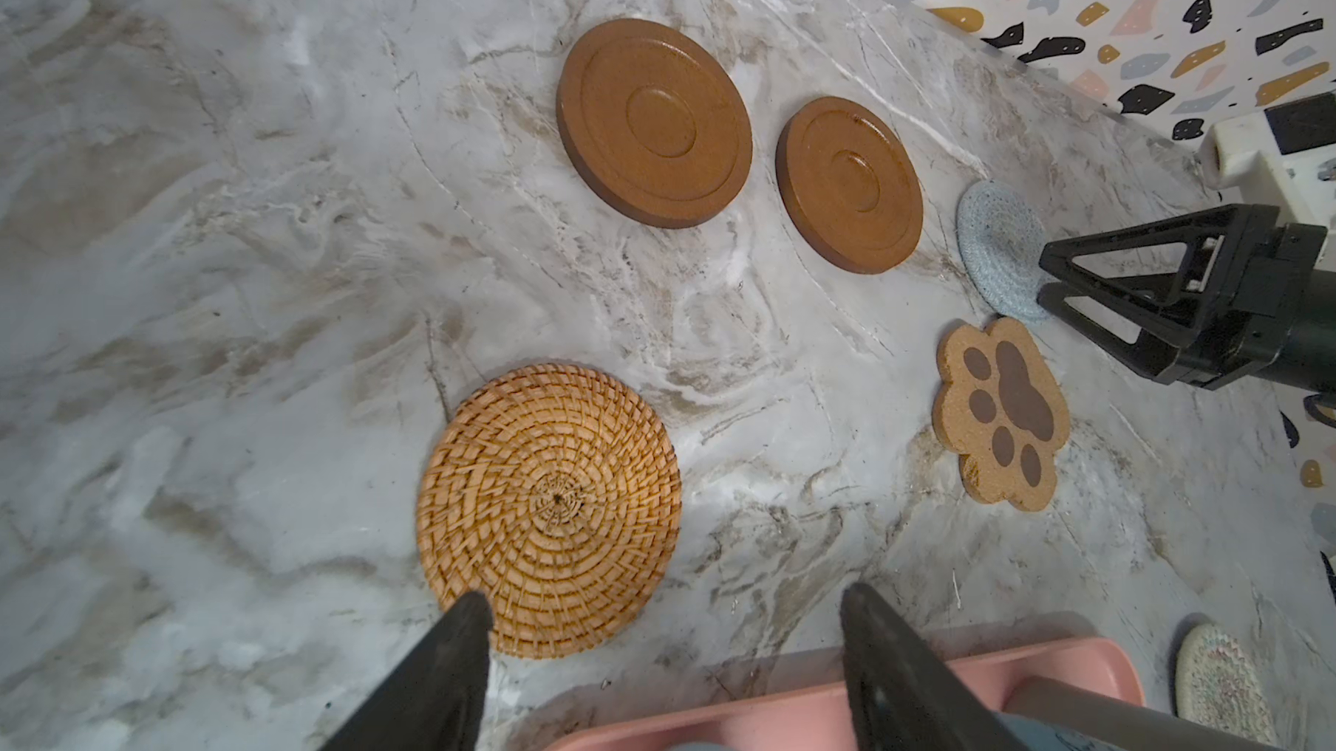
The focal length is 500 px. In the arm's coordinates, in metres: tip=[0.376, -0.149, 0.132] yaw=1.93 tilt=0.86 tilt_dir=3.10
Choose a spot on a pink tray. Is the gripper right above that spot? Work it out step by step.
Pink tray: at (788, 724)
Spot straight below the gripper: (544, 555)
Gap right in the picture ≈ 0.113 m
Gap up in the picture ≈ -0.070 m
Picture right, in the arm's axes = (cos(yaw), sin(yaw)) = (cos(1.93), sin(1.93)) = (-0.352, 0.936)
Picture up, in the arm's axes = (-sin(yaw), cos(yaw)) = (-0.936, -0.352)
Move = gap right * picture right + gap up * picture up = 0.113 * (-0.352, 0.936) + (-0.070) * (-0.936, -0.352) = (0.026, 0.130) m
Target = tip + move = (0.376, -0.149) + (0.026, 0.130) = (0.402, -0.019) m
Length of the move = sqrt(0.026^2 + 0.130^2) = 0.133 m
Lined up (within 0.02 m)? 0.133 >= 0.02, so no
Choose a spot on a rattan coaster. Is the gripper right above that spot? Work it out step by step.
Rattan coaster: at (551, 487)
Spot straight below the gripper: (544, 555)
Gap right in the picture ≈ 0.002 m
Gap up in the picture ≈ 0.024 m
Picture right, in the arm's axes = (cos(yaw), sin(yaw)) = (cos(1.93), sin(1.93)) = (-0.352, 0.936)
Picture up, in the arm's axes = (-sin(yaw), cos(yaw)) = (-0.936, -0.352)
Move = gap right * picture right + gap up * picture up = 0.002 * (-0.352, 0.936) + 0.024 * (-0.936, -0.352) = (-0.023, -0.007) m
Target = tip + move = (0.376, -0.149) + (-0.023, -0.007) = (0.353, -0.156) m
Length of the move = sqrt((-0.023)^2 + (-0.007)^2) = 0.024 m
Lined up (within 0.02 m)? 0.024 >= 0.02, so no
